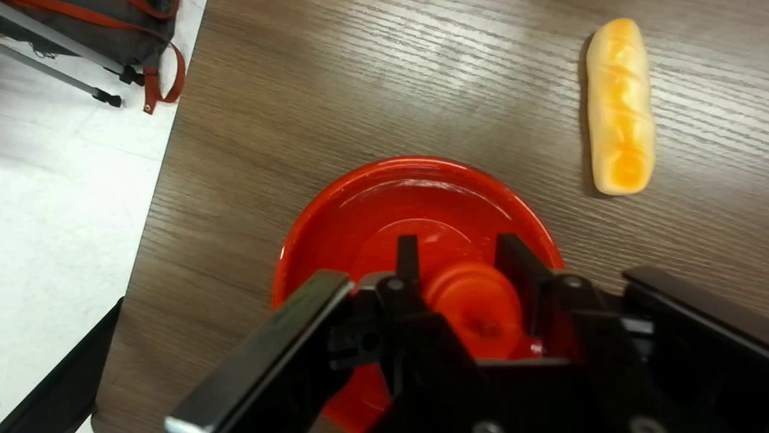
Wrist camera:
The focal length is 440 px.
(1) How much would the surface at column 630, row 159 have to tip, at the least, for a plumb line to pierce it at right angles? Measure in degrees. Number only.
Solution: 15
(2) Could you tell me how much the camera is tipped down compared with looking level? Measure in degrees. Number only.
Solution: 81
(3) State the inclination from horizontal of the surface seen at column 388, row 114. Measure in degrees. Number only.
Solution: 0
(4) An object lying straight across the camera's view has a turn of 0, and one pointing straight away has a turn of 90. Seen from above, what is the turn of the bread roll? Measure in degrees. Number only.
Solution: 85
